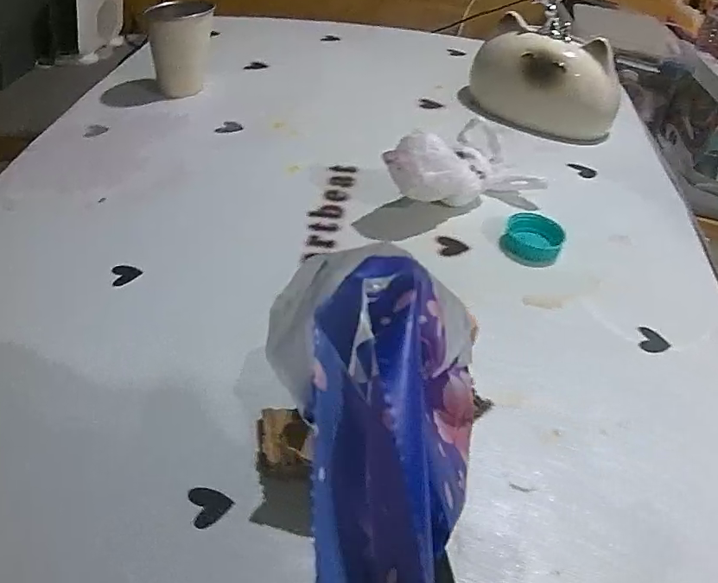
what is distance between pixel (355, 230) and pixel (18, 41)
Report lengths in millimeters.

Roughly 1311 mm.

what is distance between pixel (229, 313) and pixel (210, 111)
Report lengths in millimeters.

Roughly 353 mm.

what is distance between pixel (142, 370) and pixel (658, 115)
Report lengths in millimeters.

Roughly 1223 mm.

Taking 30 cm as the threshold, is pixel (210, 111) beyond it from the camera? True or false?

True

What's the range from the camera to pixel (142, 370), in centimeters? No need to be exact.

About 40 cm from the camera.

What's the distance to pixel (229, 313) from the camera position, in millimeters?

Close to 443 mm.

